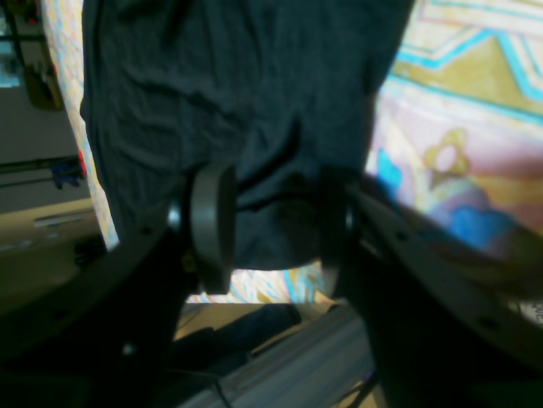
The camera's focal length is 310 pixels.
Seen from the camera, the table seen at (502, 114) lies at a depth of 82 mm.
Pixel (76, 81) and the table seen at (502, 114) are 735 mm apart.
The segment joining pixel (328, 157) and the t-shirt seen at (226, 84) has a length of 92 mm.
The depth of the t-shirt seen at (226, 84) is 178 mm.
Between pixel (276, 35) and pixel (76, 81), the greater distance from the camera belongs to pixel (76, 81).
